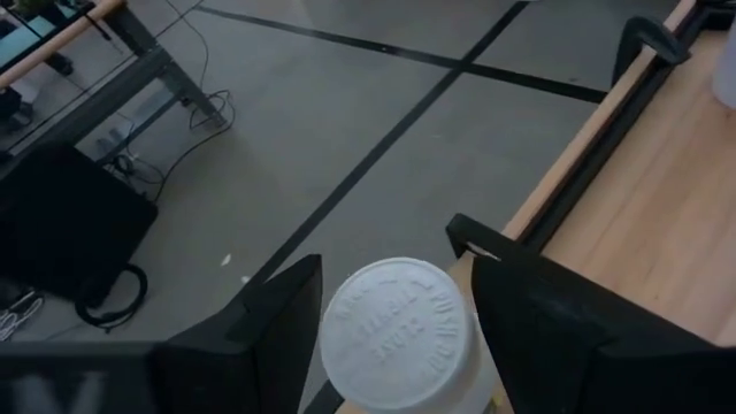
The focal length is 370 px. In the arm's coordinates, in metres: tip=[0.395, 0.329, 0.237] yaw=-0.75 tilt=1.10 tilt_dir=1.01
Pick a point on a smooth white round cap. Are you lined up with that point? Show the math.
Smooth white round cap: at (397, 335)
Where the gripper would land if it went straight down: (404, 275)
Offset right in the image ≈ -0.002 m
Offset up in the image ≈ -0.020 m
Image right, in the arm's axes = (cos(yaw), sin(yaw)) = (cos(-0.75), sin(-0.75)) = (0.732, -0.682)
Image up, in the arm's axes = (-sin(yaw), cos(yaw)) = (0.682, 0.732)
Move = offset right × image right + offset up × image up = -0.002 × (0.732, -0.682) + (-0.020) × (0.682, 0.732) = (-0.015, -0.013) m
New position = tip + move = (0.395, 0.329) + (-0.015, -0.013) = (0.380, 0.316) m
Distance to move = √((-0.015)² + (-0.013)²) = 0.01985 m
Lined up (within 0.02 m)? 0.01985 < 0.02, so yes
